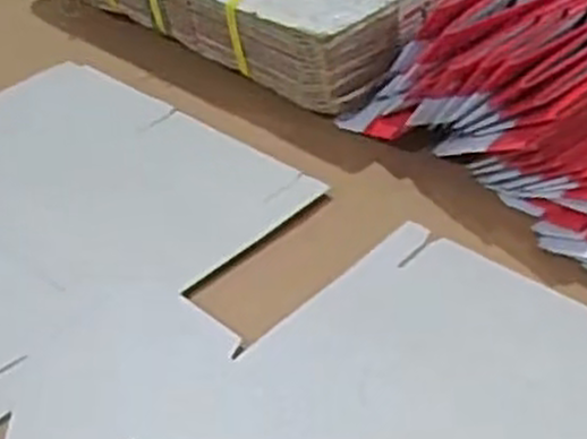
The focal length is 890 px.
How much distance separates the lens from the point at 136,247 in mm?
727

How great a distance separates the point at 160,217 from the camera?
2.483 feet

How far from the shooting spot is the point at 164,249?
724mm

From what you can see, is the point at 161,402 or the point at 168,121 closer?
the point at 161,402

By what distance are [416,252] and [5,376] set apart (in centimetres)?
31.7

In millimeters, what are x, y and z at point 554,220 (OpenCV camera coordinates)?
(208, 1, 700)

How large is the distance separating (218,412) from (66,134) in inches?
14.60

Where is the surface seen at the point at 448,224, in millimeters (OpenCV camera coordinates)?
(129, 4, 741)

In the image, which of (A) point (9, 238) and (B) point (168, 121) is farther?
(B) point (168, 121)

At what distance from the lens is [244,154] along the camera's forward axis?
818mm

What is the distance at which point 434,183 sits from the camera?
2.551ft

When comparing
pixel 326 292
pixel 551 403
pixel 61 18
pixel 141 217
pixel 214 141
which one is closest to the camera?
pixel 551 403

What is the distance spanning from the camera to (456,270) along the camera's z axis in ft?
2.264

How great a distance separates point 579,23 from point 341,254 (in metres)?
0.266

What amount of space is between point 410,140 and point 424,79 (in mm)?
104

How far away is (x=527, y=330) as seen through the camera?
0.639 m

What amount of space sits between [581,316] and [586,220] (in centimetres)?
8.5

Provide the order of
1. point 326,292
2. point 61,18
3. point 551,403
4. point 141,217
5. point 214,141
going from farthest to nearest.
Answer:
1. point 61,18
2. point 214,141
3. point 141,217
4. point 326,292
5. point 551,403

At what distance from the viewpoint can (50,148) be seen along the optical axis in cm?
85.1

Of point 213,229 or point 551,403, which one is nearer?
point 551,403

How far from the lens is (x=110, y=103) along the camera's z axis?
89.5 cm

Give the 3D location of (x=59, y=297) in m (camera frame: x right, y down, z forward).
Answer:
(-0.175, 0.058, 0.682)

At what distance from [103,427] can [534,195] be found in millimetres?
369
